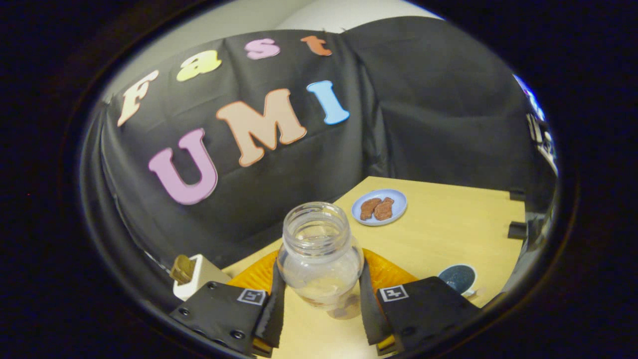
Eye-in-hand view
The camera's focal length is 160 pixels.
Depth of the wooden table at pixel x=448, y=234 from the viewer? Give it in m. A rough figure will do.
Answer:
0.33 meters
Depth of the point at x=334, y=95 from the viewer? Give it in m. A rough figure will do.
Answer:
0.75 meters
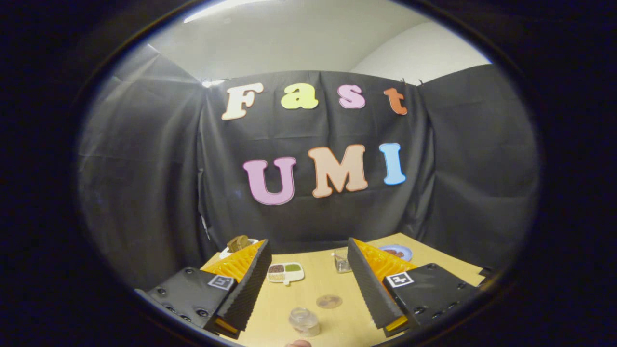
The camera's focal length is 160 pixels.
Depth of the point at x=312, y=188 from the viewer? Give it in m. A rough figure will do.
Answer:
0.85 meters
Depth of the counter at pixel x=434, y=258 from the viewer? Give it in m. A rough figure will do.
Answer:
0.48 meters
